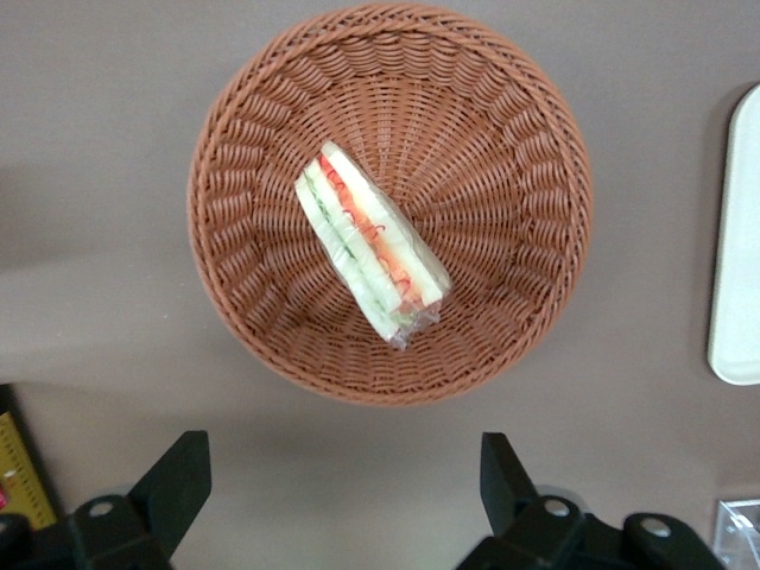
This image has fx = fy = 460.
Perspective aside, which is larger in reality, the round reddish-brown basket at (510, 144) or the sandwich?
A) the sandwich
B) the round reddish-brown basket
B
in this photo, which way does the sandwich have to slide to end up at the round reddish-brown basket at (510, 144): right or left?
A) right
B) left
A
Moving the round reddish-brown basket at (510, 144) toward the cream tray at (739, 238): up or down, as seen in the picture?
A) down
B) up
A
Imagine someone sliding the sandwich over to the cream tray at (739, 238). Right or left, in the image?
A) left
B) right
B
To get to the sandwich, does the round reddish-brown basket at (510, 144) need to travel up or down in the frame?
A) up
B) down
B
